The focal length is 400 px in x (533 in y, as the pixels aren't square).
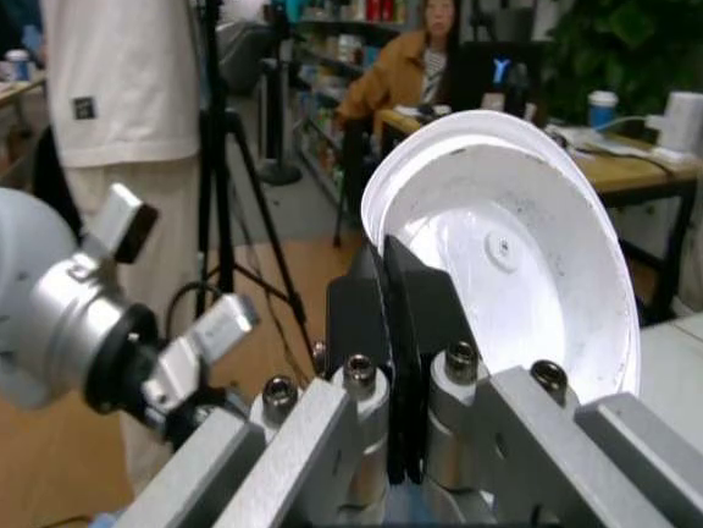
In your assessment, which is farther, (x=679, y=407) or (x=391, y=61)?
(x=391, y=61)

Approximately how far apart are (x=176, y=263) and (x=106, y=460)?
2.738 feet

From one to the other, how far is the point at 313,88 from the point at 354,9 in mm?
877

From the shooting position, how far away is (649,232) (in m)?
2.57

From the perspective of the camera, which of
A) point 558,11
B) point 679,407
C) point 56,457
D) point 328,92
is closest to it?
point 679,407

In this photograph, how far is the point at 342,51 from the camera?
3013mm

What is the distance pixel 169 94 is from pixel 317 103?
295.9 cm

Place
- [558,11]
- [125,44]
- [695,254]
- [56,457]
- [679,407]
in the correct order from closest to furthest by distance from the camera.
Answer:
[679,407], [125,44], [56,457], [695,254], [558,11]

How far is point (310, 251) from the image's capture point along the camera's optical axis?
251.8 cm

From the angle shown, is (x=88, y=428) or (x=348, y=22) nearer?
(x=88, y=428)

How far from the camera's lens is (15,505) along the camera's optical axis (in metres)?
1.14

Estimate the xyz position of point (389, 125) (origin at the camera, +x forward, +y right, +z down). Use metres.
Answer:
(1.790, 0.174, -0.470)

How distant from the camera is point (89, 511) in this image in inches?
44.78

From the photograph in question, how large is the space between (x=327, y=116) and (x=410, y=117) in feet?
5.62

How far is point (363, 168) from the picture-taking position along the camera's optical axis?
7.019 feet

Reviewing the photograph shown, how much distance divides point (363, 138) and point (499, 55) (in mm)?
823

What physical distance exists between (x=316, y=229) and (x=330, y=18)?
1.35 meters

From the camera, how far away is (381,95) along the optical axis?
6.922 feet

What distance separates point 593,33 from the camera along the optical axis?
2.23 meters

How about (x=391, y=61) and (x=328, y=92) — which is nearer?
(x=391, y=61)

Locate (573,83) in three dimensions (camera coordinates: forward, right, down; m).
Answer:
(2.324, 1.292, -0.788)

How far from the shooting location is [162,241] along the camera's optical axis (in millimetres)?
750

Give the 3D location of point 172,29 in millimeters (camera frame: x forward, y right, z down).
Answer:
(698, -324, -317)
